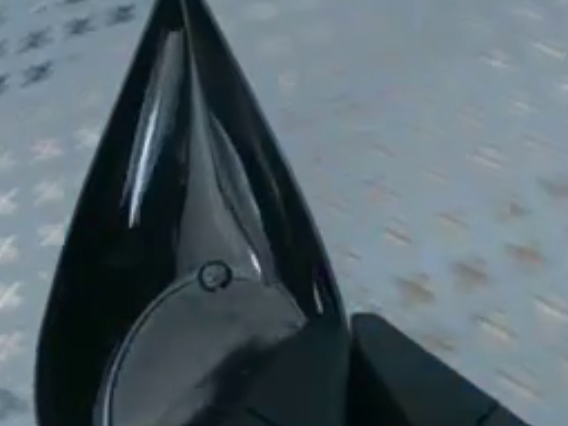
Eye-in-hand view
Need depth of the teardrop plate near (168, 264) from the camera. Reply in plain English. Roughly 11.9cm from the viewpoint.
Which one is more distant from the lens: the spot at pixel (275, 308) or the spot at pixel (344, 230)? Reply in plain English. The spot at pixel (344, 230), it's more distant.
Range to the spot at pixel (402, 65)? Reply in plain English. About 16.4cm.
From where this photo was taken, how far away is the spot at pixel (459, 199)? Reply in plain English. Its depth is about 14.7cm.
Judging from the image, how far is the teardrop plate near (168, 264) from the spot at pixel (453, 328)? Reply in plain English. approx 5.5cm
